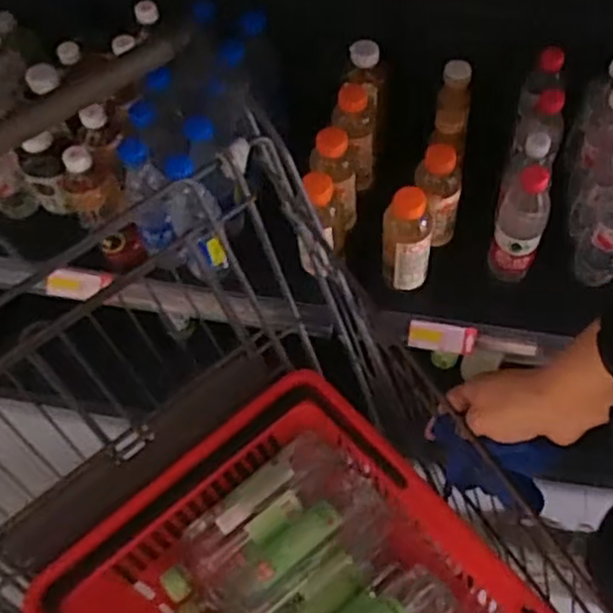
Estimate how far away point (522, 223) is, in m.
0.96
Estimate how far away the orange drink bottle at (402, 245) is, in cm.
97.1
